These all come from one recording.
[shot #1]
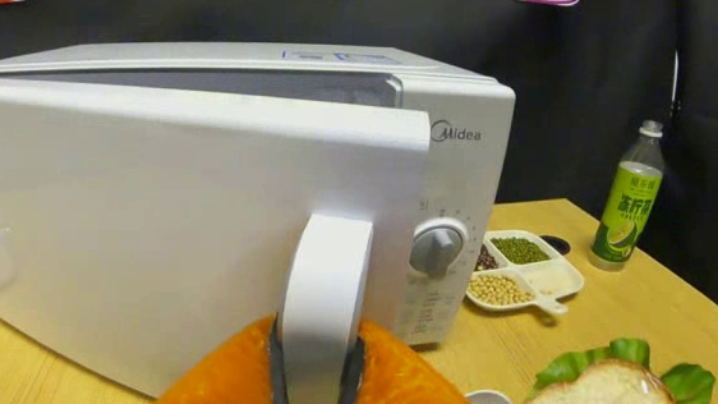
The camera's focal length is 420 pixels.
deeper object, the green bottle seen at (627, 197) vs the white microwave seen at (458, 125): The green bottle
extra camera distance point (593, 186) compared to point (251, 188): 603 millimeters
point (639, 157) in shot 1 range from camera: 367 millimeters
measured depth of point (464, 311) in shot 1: 371 millimeters
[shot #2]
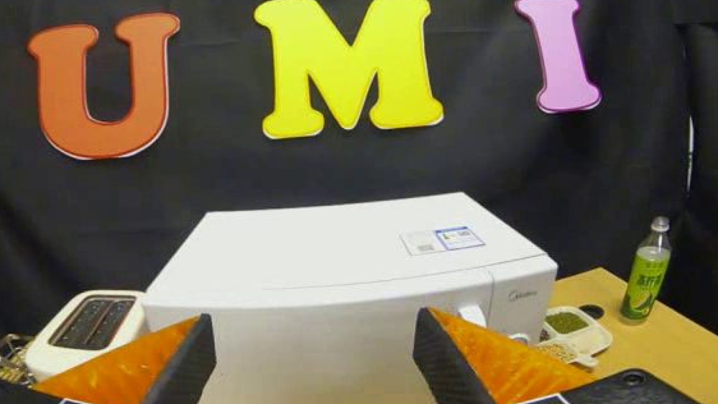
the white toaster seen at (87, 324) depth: 388 millimeters
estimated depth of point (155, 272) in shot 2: 691 millimeters
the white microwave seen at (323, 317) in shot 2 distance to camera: 341 millimeters
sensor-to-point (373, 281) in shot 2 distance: 363 millimeters
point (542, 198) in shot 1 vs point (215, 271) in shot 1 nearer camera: Point (215, 271) in shot 1
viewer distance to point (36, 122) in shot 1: 119 millimeters
